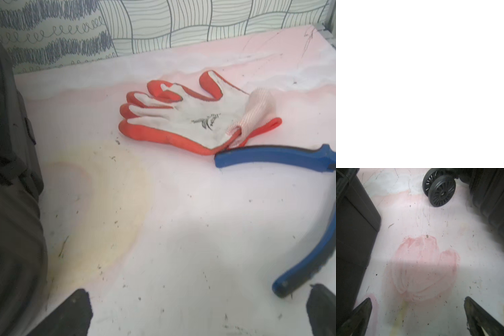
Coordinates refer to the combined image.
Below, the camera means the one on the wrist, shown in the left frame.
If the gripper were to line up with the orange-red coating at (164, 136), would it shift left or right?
left

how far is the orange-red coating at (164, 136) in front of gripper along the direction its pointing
about 17.0 cm

